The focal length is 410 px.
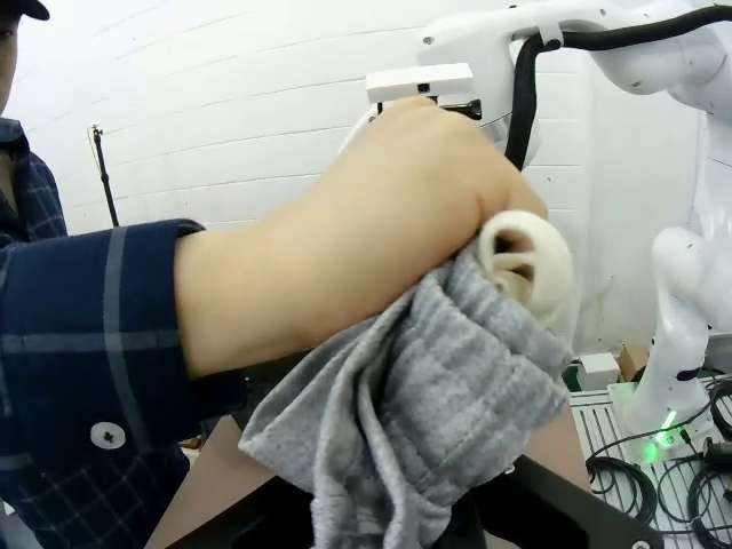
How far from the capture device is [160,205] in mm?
1936

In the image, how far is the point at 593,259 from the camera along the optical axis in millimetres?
1612

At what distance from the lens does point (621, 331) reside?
1.699 m

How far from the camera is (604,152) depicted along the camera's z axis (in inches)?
56.07

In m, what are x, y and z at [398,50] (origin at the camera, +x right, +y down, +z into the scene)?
(0.135, -0.919, 1.491)

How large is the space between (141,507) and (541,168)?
169.1 centimetres

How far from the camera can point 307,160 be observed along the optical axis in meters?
1.726

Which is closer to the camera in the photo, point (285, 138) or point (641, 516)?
point (641, 516)

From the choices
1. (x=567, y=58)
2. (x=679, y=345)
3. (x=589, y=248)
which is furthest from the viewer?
(x=589, y=248)

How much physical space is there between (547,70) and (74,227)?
2.645 metres

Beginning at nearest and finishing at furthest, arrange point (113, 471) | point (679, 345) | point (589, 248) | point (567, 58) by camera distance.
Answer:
point (113, 471) < point (679, 345) < point (567, 58) < point (589, 248)

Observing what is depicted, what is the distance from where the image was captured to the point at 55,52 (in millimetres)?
1601

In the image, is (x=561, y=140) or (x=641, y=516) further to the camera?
(x=561, y=140)

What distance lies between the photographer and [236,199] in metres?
1.852

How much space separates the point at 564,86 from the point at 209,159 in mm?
1582

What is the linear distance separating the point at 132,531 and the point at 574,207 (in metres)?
1.771

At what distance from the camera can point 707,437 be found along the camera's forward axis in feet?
1.792

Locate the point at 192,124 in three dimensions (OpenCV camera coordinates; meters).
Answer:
(-0.808, -0.726, 1.733)

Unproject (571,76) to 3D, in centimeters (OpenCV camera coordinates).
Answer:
(80.8, -79.5, 134.6)

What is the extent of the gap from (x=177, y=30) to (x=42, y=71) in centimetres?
103.1

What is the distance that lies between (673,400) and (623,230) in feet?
3.852

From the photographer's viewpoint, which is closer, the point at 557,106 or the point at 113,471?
the point at 113,471

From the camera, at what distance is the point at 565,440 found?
0.540 m
